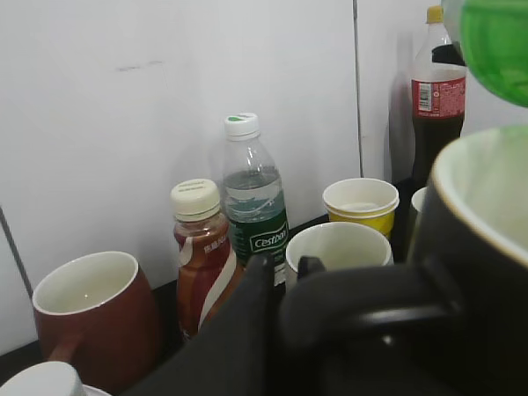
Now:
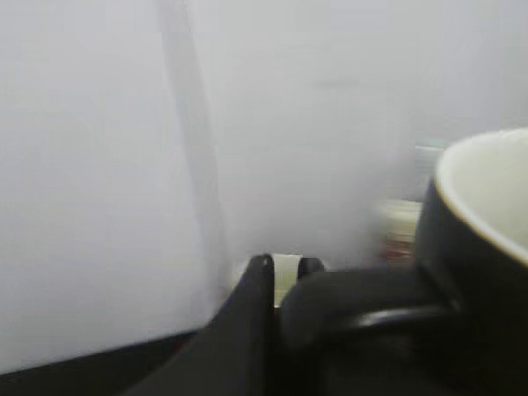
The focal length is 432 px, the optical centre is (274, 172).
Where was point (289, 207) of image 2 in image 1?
[84, 199]
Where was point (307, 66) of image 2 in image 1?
[69, 43]
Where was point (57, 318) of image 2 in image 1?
out of view
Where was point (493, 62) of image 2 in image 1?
[273, 26]
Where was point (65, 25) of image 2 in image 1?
out of view
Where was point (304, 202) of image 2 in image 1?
[100, 191]
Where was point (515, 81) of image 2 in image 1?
[297, 42]
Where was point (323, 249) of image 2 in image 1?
[134, 235]
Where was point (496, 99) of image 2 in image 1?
[283, 61]
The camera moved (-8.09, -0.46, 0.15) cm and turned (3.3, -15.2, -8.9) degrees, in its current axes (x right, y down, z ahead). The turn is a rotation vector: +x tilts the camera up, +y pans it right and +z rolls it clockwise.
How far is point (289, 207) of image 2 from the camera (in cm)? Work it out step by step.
Match in image 1: (84, 199)
Lens distortion: small
Corrected for the turn = (84, 199) rotated by (-3.3, 15.2, 8.9) degrees = (205, 202)
Disparity in x = 205 - 289 = -84 px
Pixels from centre = 205 - 274 = -69 px
Depth = (focal length × move right - pixels from centre × move ahead) / disparity = (432 × (-8.09) - (-69) × 0.15) / (-84) = (-3494.88 - (-10.35)) / (-84) = -3484.53 / (-84) = 41.5 cm
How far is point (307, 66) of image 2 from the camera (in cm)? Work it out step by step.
Match in image 1: (69, 43)
Lens distortion: small
Corrected for the turn = (69, 43) rotated by (-3.3, 15.2, 8.9) degrees = (216, 60)
Disparity in x = 216 - 307 = -91 px
Pixels from centre = 216 - 274 = -58 px
Depth = (focal length × move right - pixels from centre × move ahead) / disparity = (432 × (-8.09) - (-58) × 0.15) / (-91) = (-3494.88 - (-8.7)) / (-91) = -3486.18 / (-91) = 38.3 cm
